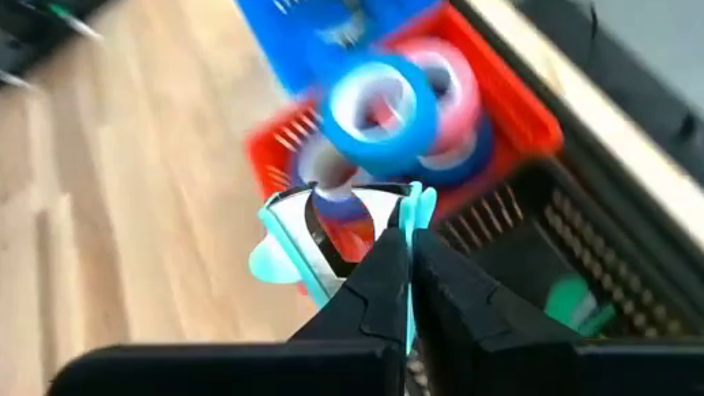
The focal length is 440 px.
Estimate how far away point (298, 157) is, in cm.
26.1
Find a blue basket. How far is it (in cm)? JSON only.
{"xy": [290, 6], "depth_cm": 38.3}
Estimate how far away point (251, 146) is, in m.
0.27
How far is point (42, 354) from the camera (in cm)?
34.9
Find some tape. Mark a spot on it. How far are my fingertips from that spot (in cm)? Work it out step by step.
Where the fingertips would meet: pixel (413, 244), depth: about 10.9 cm
Tape: pixel (384, 147), depth: about 21.7 cm
Forward = object depth - fingertip depth = 21.7 - 10.9 = 10.8 cm
Right of the fingertips: about -0.4 cm
Down from the fingertips: about -3.0 cm
Total distance = sqrt(forward^2 + right^2 + down^2) = sqrt(10.8^2 + (-0.4)^2 + (-3.0)^2) = 11.2 cm
